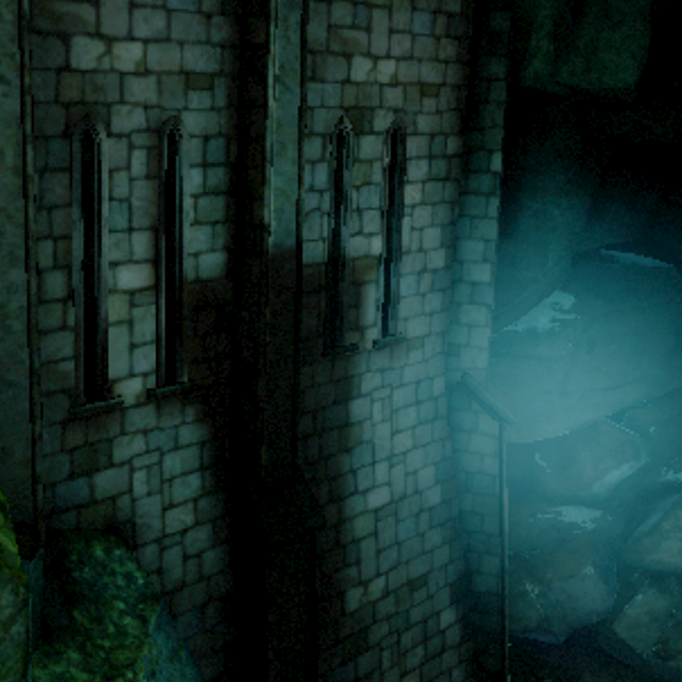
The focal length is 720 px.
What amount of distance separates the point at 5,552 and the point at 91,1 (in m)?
4.96

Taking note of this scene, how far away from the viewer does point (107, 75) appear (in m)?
6.77

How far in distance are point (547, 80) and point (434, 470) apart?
6007 mm

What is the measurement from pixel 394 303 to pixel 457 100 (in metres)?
3.06

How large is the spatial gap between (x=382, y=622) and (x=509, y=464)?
7.83m

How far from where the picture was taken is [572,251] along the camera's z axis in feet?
40.2

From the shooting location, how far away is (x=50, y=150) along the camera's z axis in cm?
662

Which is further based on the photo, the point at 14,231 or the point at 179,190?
the point at 179,190

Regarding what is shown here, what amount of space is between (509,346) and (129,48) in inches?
401

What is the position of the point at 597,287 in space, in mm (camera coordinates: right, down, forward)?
(5031, -1209, 15275)

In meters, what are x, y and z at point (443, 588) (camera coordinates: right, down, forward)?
(1.47, 3.64, 12.32)

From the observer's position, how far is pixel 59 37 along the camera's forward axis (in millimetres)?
6336

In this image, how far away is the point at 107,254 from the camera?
24.1ft

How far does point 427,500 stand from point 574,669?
8704 millimetres

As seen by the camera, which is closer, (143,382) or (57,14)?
(57,14)

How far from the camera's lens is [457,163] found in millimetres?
10553

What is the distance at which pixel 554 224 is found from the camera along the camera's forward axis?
11.8 m

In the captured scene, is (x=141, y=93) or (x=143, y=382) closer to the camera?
(x=141, y=93)

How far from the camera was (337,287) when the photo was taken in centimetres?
974

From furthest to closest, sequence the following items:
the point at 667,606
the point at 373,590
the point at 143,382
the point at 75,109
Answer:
the point at 667,606 → the point at 373,590 → the point at 143,382 → the point at 75,109

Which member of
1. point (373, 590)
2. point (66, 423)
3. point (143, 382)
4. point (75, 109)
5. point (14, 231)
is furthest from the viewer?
point (373, 590)

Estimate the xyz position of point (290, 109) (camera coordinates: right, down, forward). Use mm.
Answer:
(-571, -2585, 7698)

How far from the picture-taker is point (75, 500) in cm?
796
